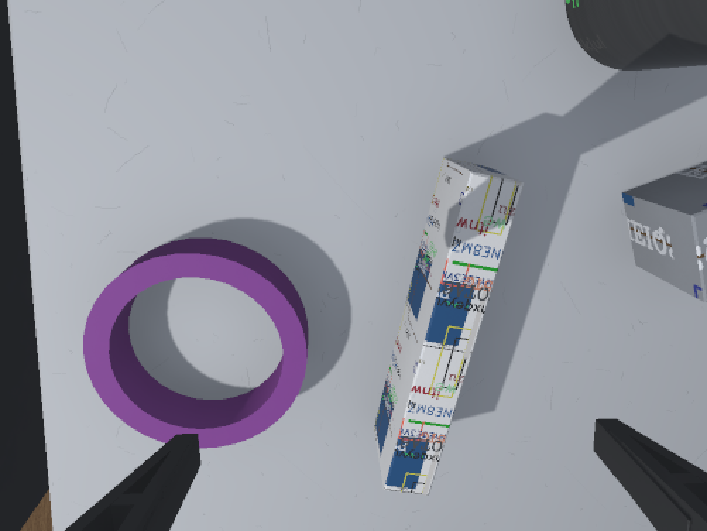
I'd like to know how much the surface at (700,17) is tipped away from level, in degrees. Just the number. 90
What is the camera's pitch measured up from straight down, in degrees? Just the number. 19
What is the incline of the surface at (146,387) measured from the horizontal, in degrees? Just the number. 90
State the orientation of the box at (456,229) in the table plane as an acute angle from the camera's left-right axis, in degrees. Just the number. 78
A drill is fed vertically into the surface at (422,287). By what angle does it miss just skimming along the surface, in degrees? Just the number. 0
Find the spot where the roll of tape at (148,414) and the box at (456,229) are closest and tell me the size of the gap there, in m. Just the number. 0.044
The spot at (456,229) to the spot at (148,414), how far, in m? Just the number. 0.163
